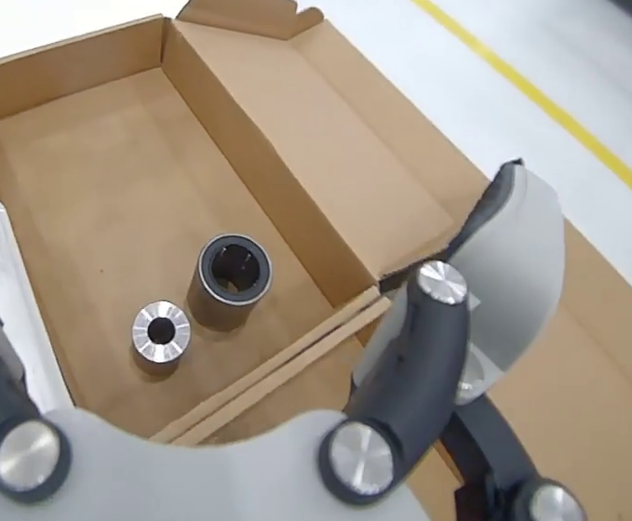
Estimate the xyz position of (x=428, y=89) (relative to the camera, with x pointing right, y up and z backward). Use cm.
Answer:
(37.2, 55.6, -148.0)

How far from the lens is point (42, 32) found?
0.400 meters

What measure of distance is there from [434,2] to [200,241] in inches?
70.20

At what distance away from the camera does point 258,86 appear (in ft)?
1.325

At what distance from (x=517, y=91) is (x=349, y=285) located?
1552mm

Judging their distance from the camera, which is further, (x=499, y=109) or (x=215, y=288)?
(x=499, y=109)

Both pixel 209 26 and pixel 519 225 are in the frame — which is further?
pixel 209 26

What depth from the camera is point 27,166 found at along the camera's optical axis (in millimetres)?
342

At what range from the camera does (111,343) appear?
32.3 cm

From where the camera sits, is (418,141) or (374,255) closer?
(374,255)

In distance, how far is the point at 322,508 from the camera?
62mm

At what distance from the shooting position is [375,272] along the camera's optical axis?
1.134 ft

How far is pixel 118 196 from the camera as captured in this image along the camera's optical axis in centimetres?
36.3

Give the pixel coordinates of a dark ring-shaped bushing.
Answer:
(235, 280)

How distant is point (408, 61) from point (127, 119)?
1343 mm

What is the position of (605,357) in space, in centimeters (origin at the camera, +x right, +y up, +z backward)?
(25.4, -8.3, -47.0)

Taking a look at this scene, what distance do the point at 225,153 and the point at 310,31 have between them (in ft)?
0.815

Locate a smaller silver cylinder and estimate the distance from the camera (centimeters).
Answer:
[158, 335], 30.3 centimeters

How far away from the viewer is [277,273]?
389 mm
